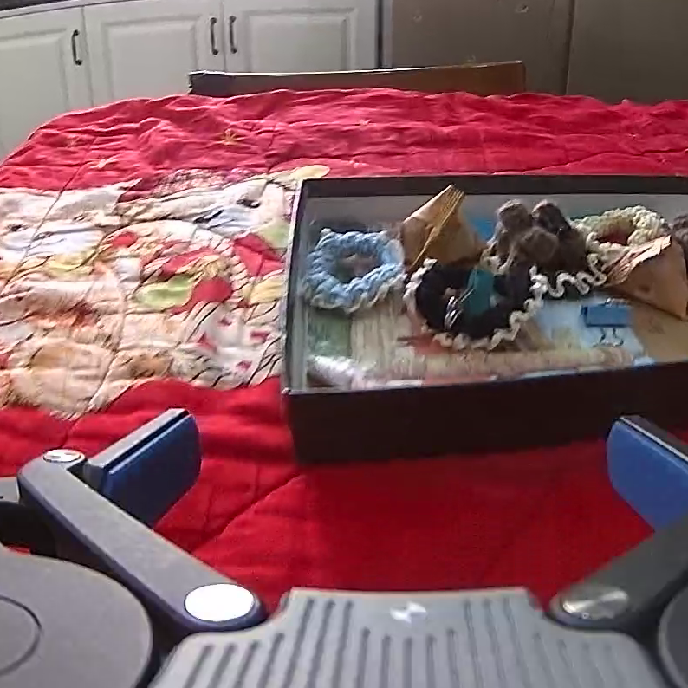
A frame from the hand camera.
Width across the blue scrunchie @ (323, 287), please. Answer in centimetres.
roughly 5.5 cm

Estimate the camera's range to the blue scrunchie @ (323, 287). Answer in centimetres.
The depth is 34.6 cm.

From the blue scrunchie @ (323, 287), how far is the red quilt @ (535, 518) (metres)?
Straight line: 0.168 m.

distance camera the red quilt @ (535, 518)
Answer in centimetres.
I'd estimate 24.4 cm.

